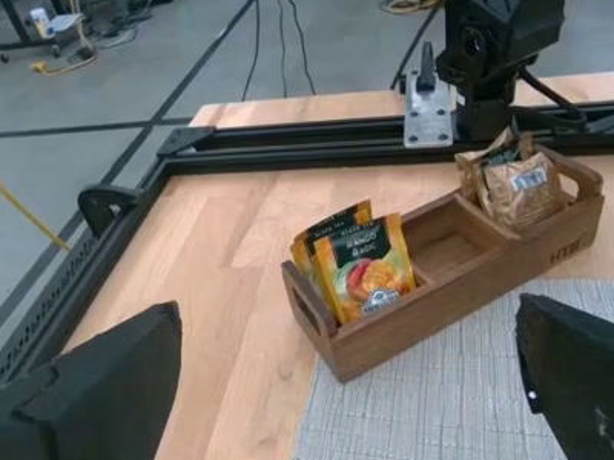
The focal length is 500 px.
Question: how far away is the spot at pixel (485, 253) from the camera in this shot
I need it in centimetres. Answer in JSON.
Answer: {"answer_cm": 36.3}

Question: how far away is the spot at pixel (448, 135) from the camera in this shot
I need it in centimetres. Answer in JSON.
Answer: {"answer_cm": 51.8}

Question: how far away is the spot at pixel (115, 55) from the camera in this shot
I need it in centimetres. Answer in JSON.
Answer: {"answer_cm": 367.9}

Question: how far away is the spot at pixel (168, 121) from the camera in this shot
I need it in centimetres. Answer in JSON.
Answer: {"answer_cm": 267.5}

